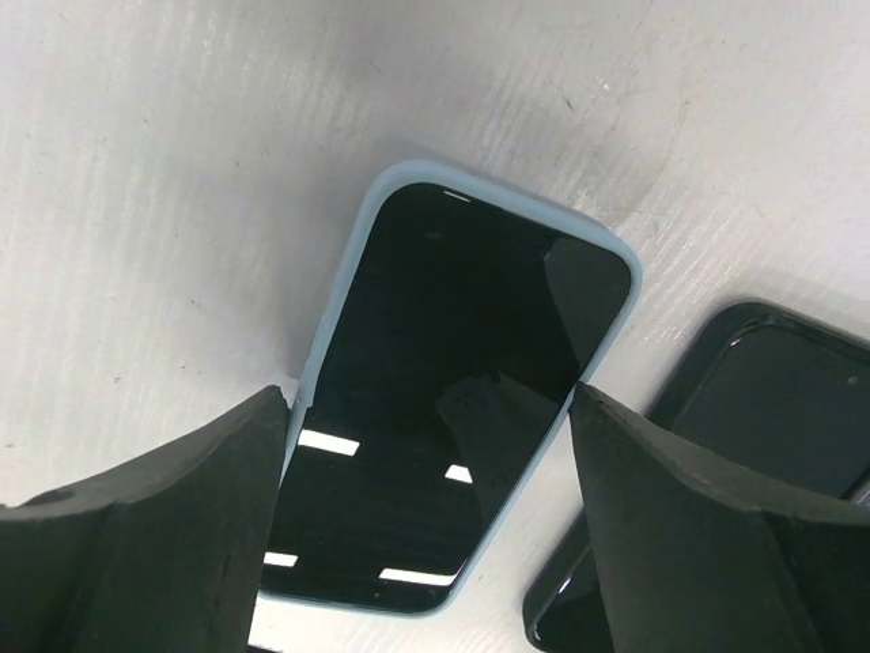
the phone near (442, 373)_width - 3 in
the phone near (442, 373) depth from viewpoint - 6 in
